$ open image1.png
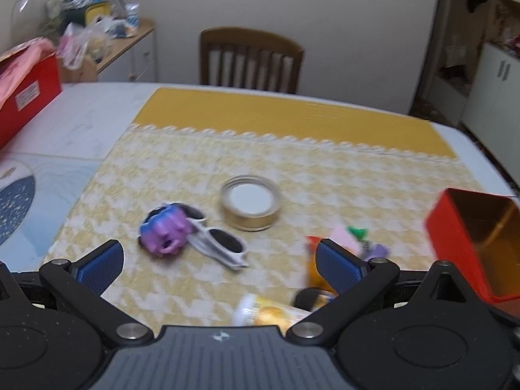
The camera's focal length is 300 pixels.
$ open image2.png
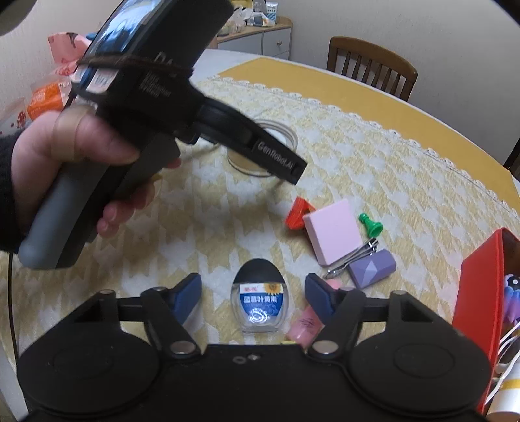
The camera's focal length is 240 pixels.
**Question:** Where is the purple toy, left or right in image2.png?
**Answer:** Right

